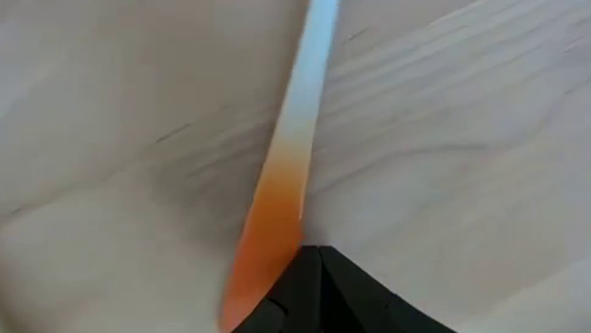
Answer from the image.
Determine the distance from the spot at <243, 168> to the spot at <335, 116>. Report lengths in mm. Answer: 23 millimetres
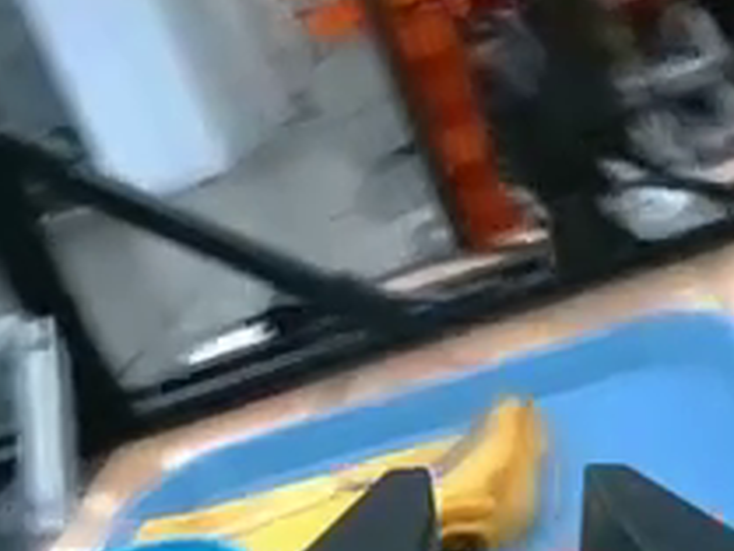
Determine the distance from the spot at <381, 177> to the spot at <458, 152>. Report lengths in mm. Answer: 231 millimetres
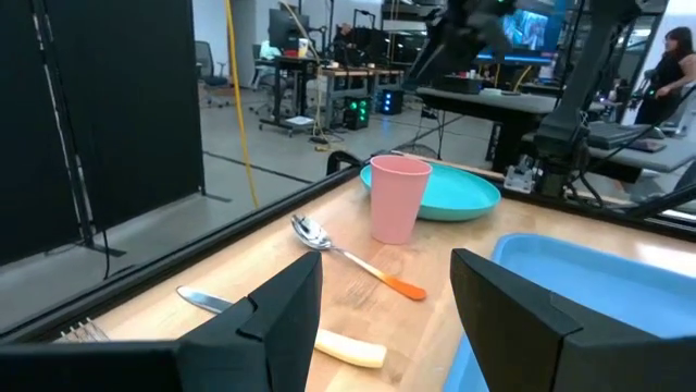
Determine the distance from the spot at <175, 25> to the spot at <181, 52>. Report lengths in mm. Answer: 137 millimetres
